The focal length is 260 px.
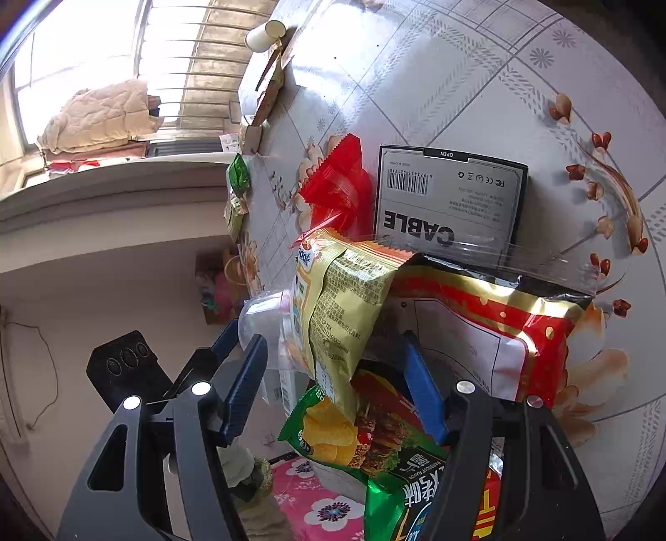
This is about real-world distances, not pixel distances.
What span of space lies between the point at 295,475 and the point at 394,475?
54.29 inches

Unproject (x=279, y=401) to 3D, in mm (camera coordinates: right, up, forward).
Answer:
(-62, -153, 279)

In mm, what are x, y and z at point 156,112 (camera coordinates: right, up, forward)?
(-1240, 1157, 1231)

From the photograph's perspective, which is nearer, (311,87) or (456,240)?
(456,240)

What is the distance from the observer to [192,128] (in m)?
1.82

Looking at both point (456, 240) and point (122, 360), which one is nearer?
point (456, 240)

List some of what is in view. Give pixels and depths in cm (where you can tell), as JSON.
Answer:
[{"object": "green bag", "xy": [375, 437], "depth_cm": 15.1}, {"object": "large red-and-gold bag", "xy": [520, 325], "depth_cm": 7.1}, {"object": "yellow packet", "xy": [337, 300], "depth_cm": 12.0}, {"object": "grey CABLE box", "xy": [450, 200]}]

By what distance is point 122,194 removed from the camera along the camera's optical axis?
0.92 metres

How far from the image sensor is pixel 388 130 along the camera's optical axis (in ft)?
0.55

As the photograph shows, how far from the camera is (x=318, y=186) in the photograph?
0.16 metres

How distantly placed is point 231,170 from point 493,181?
0.47 metres

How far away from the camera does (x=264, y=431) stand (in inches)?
56.00

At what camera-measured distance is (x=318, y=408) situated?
0.17m

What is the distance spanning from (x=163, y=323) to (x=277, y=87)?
1.59 meters

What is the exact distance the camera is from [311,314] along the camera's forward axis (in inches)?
5.41

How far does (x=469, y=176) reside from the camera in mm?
99

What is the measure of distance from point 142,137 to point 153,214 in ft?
2.33
